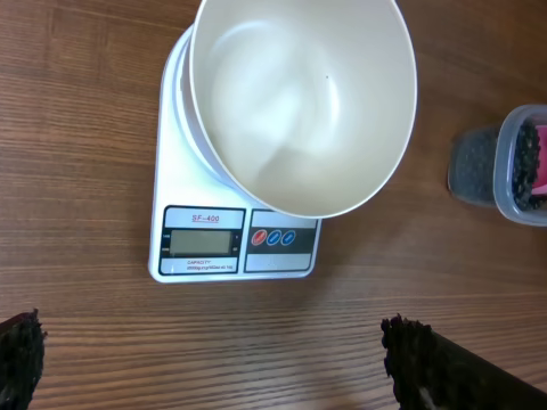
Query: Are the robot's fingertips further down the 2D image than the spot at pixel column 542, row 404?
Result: No.
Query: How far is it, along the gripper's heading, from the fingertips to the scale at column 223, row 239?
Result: 0.184 m more.
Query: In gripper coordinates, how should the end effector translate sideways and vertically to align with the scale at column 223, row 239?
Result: The gripper should go 0.001 m right and 0.083 m down.
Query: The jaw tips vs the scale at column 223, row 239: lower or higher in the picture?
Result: The jaw tips are lower in the picture.
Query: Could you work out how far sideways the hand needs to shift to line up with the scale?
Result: Approximately 0.001 m right.
